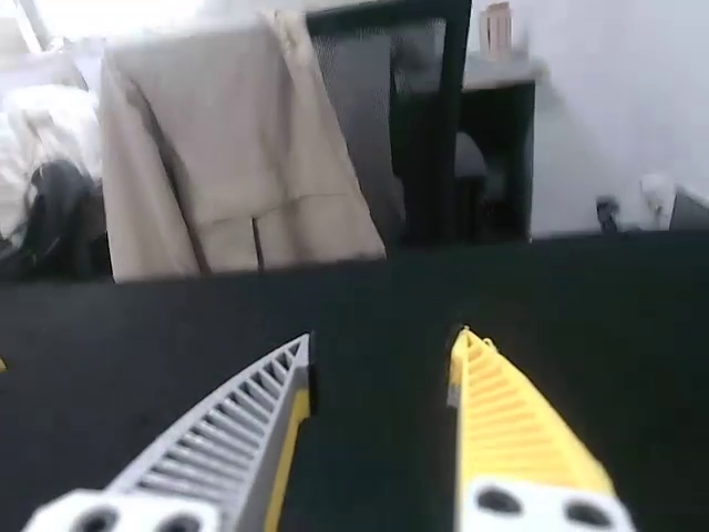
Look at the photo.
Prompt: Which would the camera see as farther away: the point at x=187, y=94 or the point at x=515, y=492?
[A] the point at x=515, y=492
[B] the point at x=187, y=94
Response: B

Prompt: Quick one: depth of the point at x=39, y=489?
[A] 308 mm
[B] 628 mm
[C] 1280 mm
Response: A

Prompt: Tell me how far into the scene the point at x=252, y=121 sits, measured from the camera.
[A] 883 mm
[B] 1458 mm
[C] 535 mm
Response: C

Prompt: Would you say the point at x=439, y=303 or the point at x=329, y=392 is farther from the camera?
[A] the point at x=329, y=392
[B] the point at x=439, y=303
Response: B

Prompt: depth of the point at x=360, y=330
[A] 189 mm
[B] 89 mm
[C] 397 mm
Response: C

